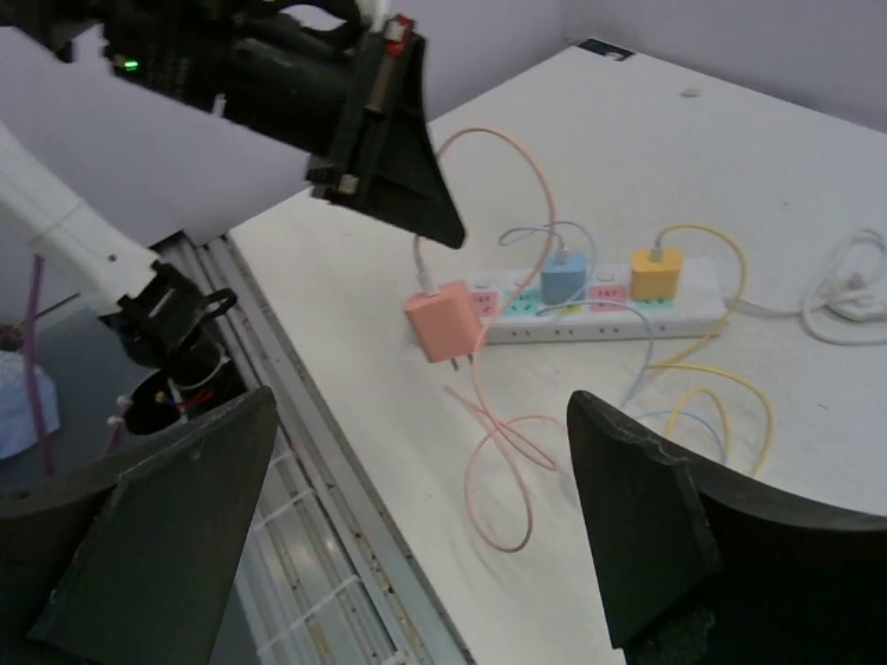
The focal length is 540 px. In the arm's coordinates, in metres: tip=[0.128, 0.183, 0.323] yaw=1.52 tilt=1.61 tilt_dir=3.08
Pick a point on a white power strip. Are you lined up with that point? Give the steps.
White power strip: pixel (688, 315)
Going straight down, the gripper lands at: (536, 651)
Error right in the image: about 0.167 m
Error up in the image: about 0.257 m
Image right, in the arm's axes = (cos(yaw), sin(yaw)) = (cos(1.52), sin(1.52)) = (0.051, 0.999)
Image up, in the arm's axes = (-sin(yaw), cos(yaw)) = (-0.999, 0.051)
Move = error right * image right + error up * image up = 0.167 * (0.051, 0.999) + 0.257 * (-0.999, 0.051) = (-0.248, 0.180) m
New position = tip + move = (0.128, 0.183) + (-0.248, 0.180) = (-0.120, 0.363) m
Distance to move = sqrt((-0.248)^2 + 0.180^2) = 0.306 m
Lined up (within 0.02 m)? 0.306 >= 0.02, so no
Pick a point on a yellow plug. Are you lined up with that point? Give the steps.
Yellow plug: pixel (654, 266)
Going straight down, the gripper lands at: (536, 651)
Error right in the image: about 0.141 m
Error up in the image: about 0.281 m
Image right, in the arm's axes = (cos(yaw), sin(yaw)) = (cos(1.52), sin(1.52)) = (0.051, 0.999)
Image up, in the arm's axes = (-sin(yaw), cos(yaw)) = (-0.999, 0.051)
Move = error right * image right + error up * image up = 0.141 * (0.051, 0.999) + 0.281 * (-0.999, 0.051) = (-0.274, 0.155) m
New position = tip + move = (0.128, 0.183) + (-0.274, 0.155) = (-0.146, 0.338) m
Distance to move = sqrt((-0.274)^2 + 0.155^2) = 0.315 m
Lined up (within 0.02 m)? 0.315 >= 0.02, so no
